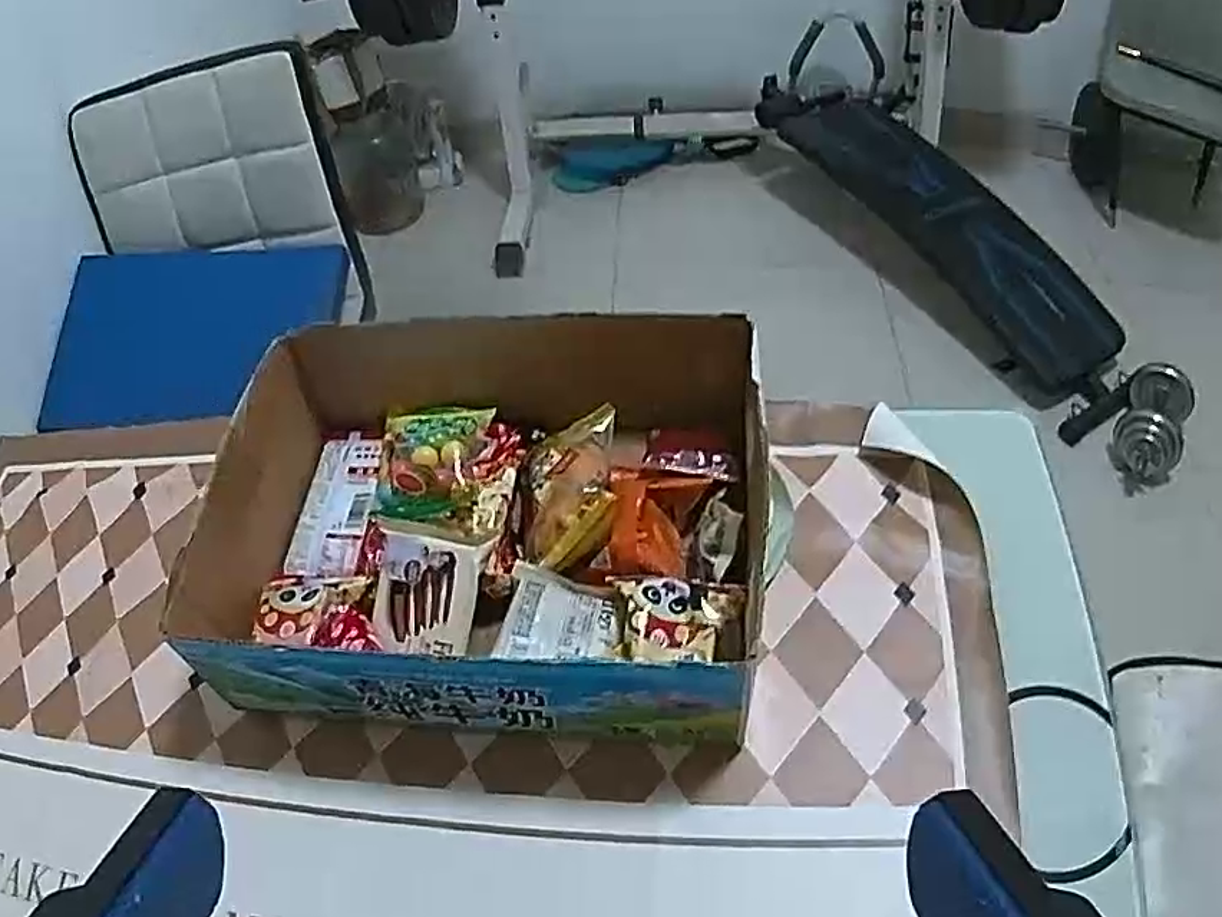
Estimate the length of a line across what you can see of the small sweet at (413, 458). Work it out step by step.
True size ≈ 5.8 cm
Edges: (383, 454), (468, 466)
Size in pixels = √((468 - 383)² + (466 - 454)²) = 86 px
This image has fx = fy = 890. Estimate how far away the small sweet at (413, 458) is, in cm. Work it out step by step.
Distance from the camera = focal length × true size / size in pixels = 890 × 5.8 / 86 = 60.0 cm
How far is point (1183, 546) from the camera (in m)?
1.305
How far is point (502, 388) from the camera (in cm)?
61.9
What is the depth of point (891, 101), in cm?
191.9
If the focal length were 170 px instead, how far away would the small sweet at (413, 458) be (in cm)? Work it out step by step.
Distance from the camera = focal length × true size / size in pixels = 170 × 5.8 / 86 = 11.5 cm
